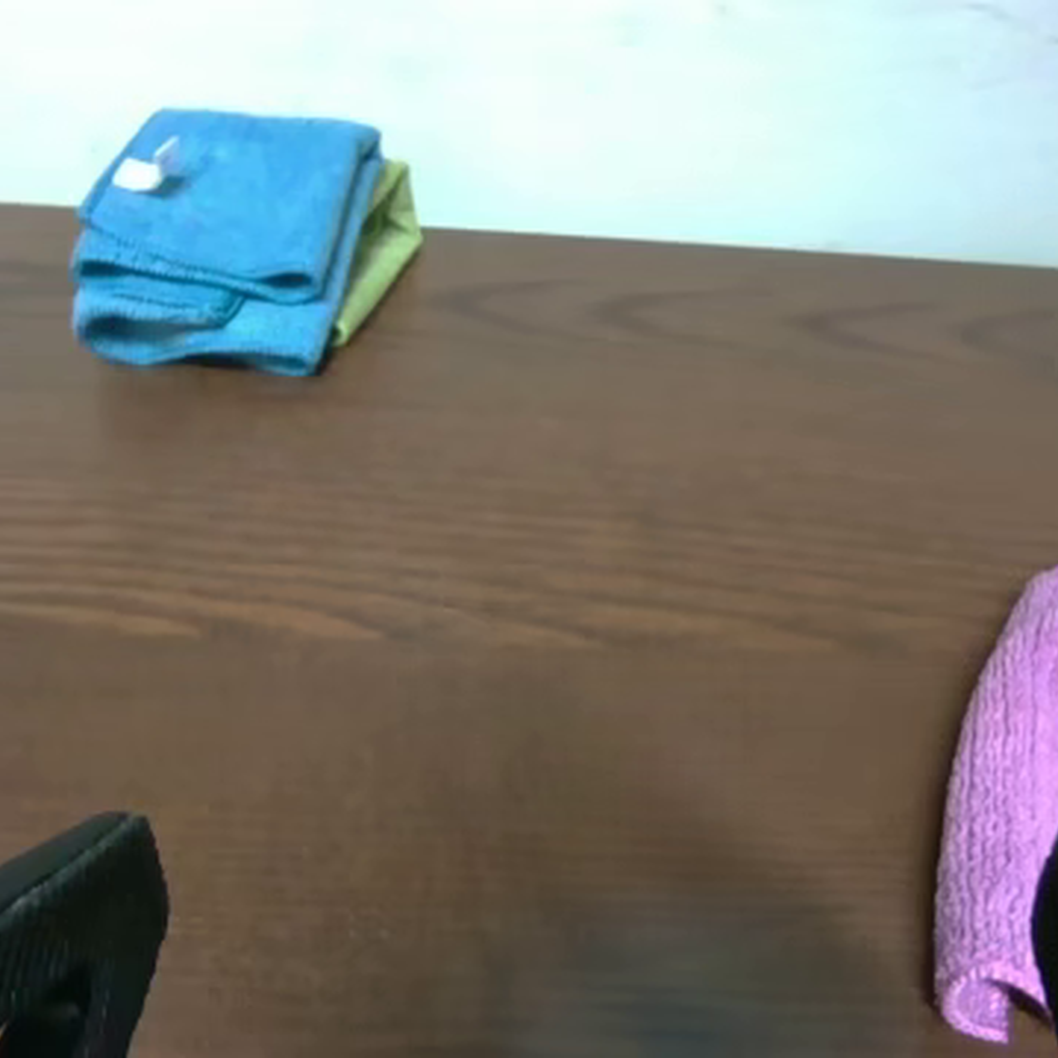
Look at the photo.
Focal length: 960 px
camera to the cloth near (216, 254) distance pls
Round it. 43 cm
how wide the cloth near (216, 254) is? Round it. 12 cm
